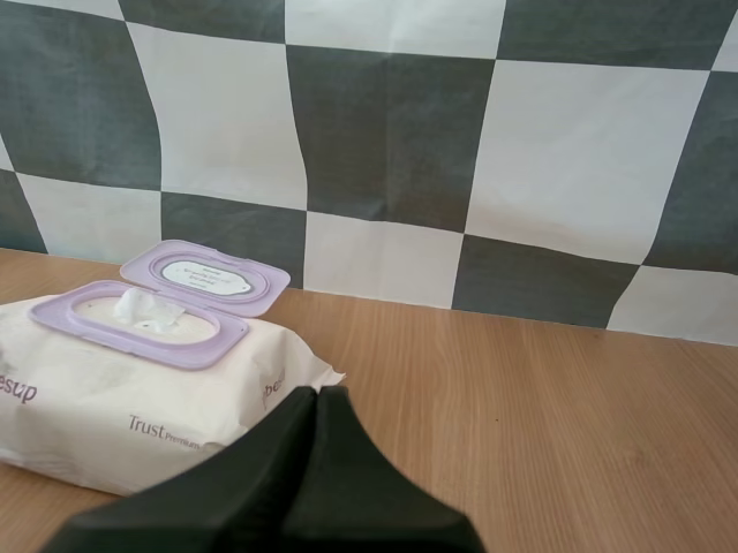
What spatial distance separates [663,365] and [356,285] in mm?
299

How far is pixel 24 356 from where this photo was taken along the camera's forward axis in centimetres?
23.4

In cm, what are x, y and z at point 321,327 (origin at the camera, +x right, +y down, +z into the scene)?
(-4.8, 4.4, 42.1)

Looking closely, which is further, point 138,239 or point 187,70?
point 138,239

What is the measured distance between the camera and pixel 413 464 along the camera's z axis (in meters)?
0.29

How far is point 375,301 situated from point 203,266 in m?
0.18

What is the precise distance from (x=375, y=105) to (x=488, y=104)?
3.48 inches

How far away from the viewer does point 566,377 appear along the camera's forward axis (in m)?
0.38

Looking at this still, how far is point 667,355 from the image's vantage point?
0.42 meters

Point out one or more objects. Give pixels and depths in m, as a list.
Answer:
- wet wipes pack (115, 398): 0.217 m
- worktop (552, 392): 0.365 m

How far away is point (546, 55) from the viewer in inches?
12.62

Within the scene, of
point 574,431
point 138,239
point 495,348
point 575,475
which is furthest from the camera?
point 138,239

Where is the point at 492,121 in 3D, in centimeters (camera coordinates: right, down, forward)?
(9.5, -12.6, 35.0)

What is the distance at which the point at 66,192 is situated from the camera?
45.8 cm

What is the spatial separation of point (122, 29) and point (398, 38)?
24.0 centimetres

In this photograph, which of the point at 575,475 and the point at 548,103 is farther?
the point at 548,103

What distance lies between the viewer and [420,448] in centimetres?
30.1

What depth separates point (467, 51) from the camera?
12.75 inches
